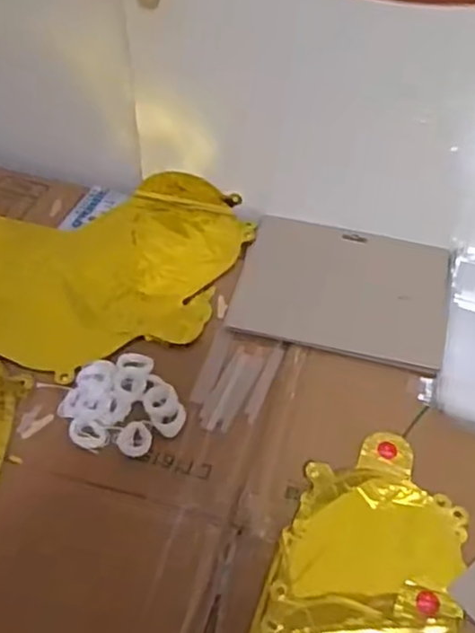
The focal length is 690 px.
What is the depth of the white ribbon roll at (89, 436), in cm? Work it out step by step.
Edge pixels: (68, 434), (110, 434)
Actual size ≈ 3.2 cm
Size in pixels = 110 − 68 = 42 px
Depth = focal length × actual size ÷ size in pixels = 690 × 3.2 ÷ 42 = 52.6 cm
